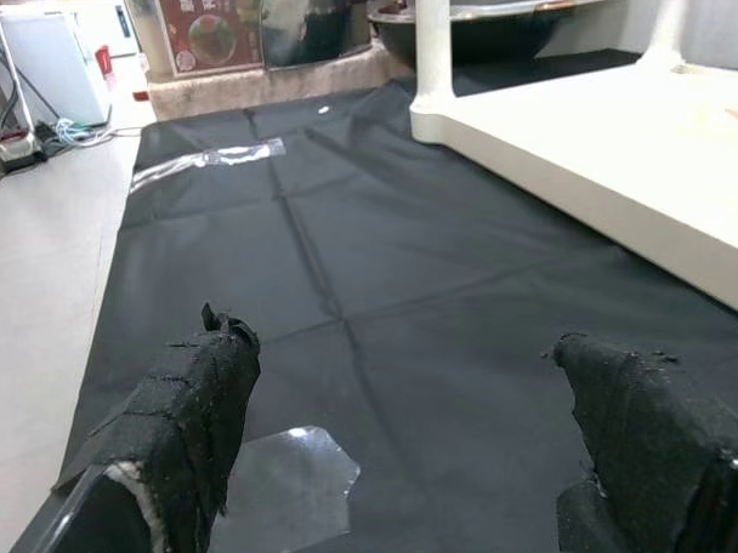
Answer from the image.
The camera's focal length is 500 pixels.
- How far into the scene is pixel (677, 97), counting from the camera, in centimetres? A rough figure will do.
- Approximately 51 cm
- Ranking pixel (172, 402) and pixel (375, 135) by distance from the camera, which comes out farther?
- Pixel (375, 135)
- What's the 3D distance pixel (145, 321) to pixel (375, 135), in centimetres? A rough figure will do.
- Approximately 34 cm
